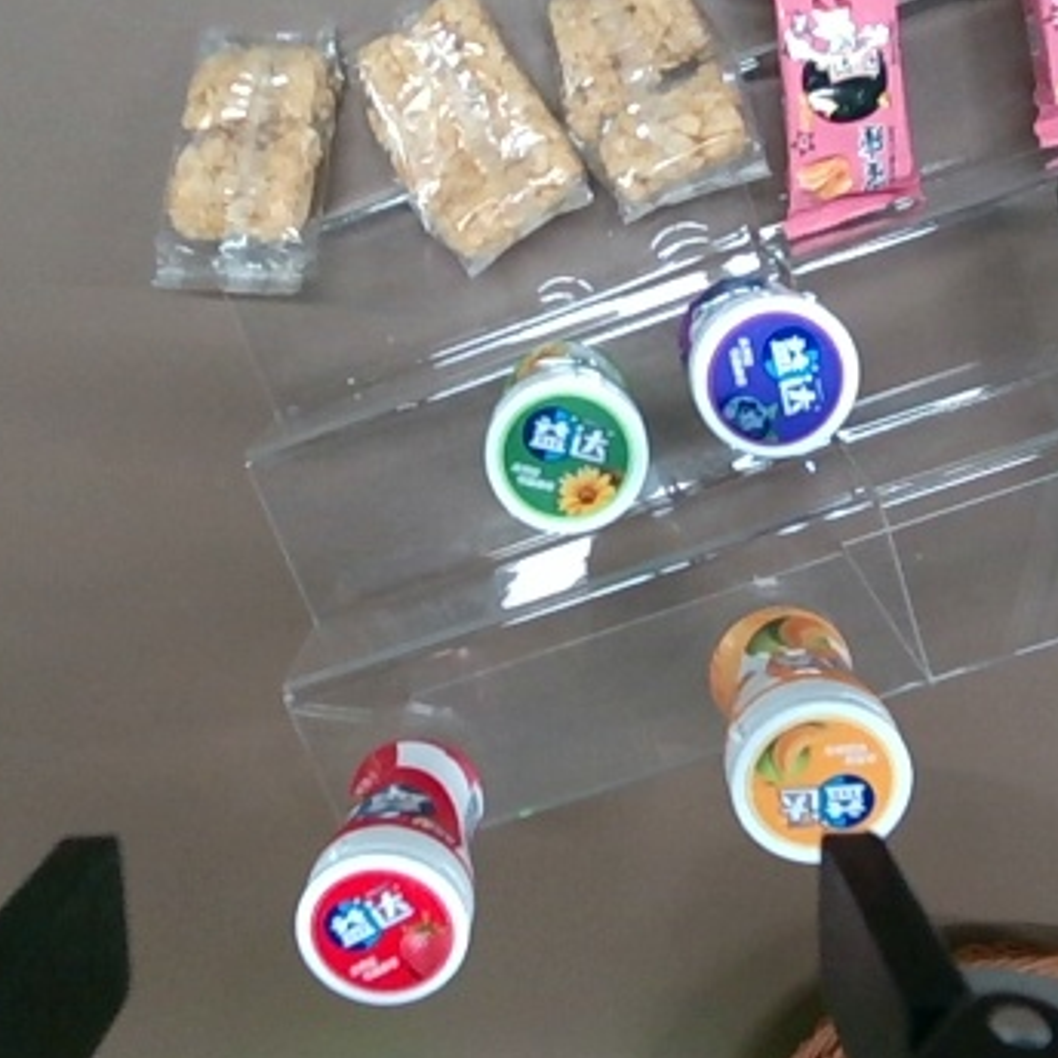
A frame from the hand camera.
Before I do anything, I need to know how wide the blue-and-purple-lidded canister seen at x=773, y=361 is. Use a full sentence. Side to side, the width of the blue-and-purple-lidded canister seen at x=773, y=361 is about 5.6 centimetres.
